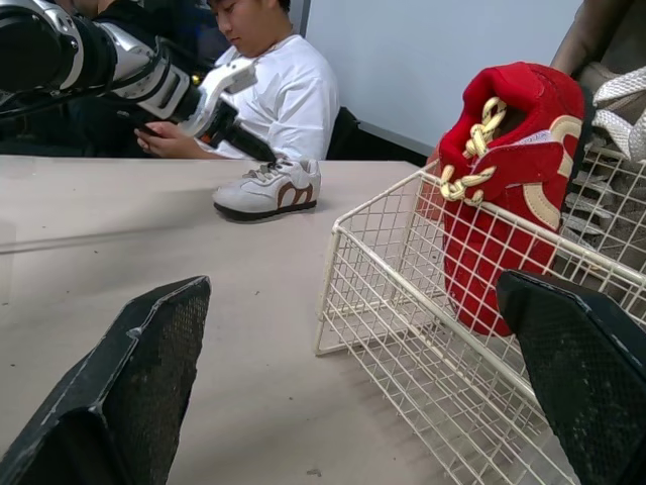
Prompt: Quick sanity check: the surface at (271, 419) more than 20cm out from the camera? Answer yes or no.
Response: yes

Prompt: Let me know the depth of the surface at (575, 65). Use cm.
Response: 24.3cm

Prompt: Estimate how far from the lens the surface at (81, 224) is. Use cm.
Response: 39.8cm

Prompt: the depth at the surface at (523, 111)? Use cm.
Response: 20.5cm

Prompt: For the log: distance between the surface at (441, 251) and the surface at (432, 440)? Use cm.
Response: 11.7cm

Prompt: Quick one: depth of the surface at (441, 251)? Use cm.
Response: 25.7cm

